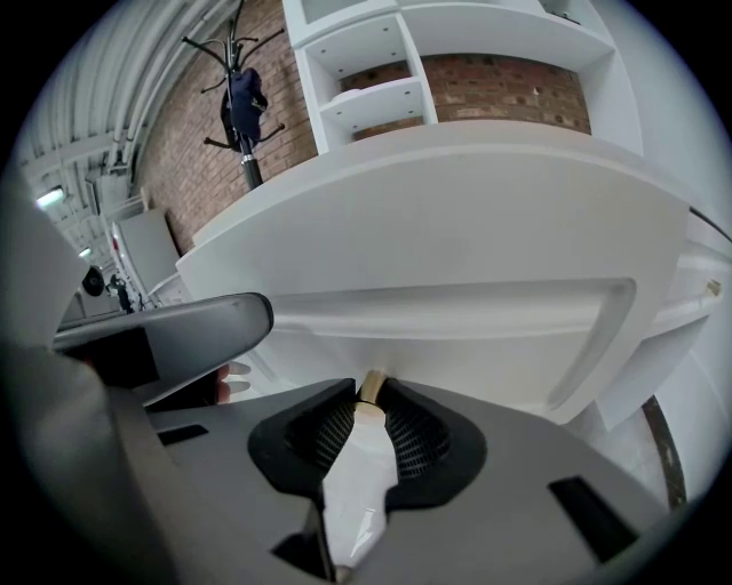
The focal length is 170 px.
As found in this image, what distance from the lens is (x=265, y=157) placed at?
2.212 feet

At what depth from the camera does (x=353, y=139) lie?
1.733 ft

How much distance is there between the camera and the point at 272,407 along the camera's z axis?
0.064 meters

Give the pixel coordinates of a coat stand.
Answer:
[245, 110]

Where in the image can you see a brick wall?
[183,160]

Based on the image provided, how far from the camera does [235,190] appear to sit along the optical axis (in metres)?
0.815
